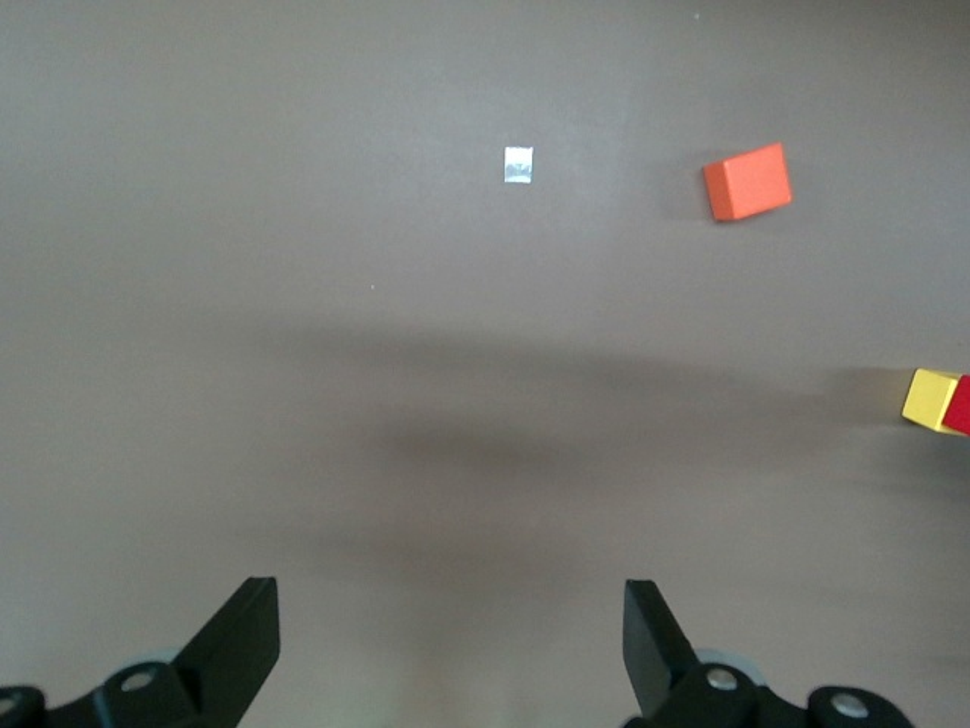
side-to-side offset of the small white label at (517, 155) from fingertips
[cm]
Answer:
Approximately 3.4 cm right.
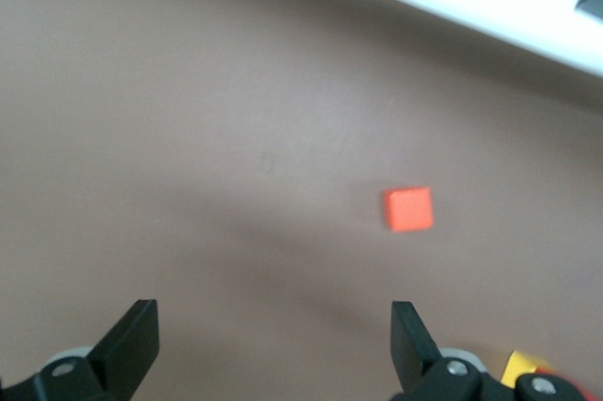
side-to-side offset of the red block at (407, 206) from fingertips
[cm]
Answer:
Approximately 14.7 cm right.
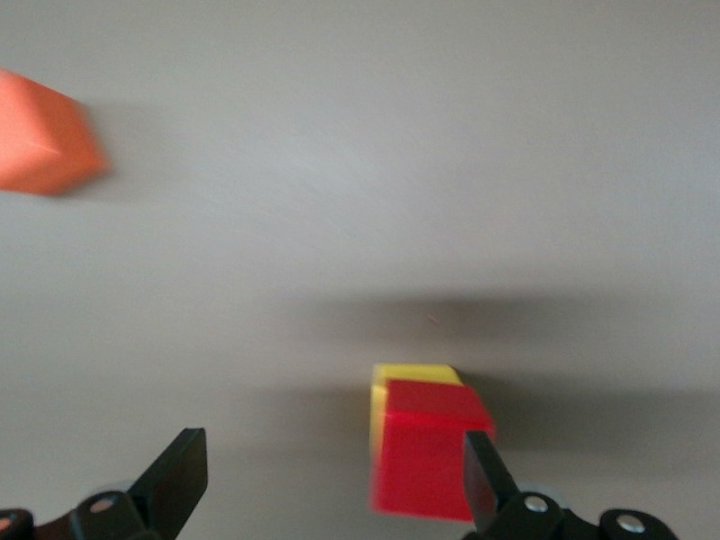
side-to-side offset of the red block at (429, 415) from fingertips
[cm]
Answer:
Approximately 4.1 cm right.
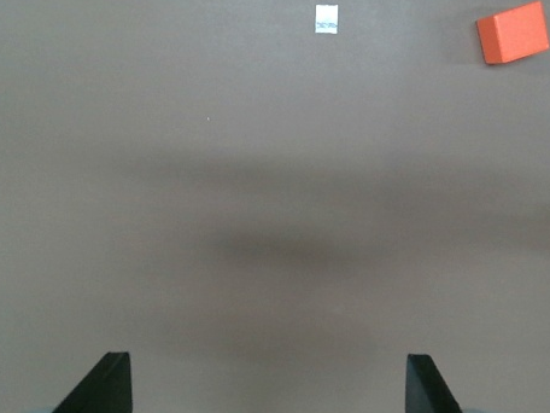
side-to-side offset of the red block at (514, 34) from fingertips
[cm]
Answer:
Approximately 23.0 cm right.
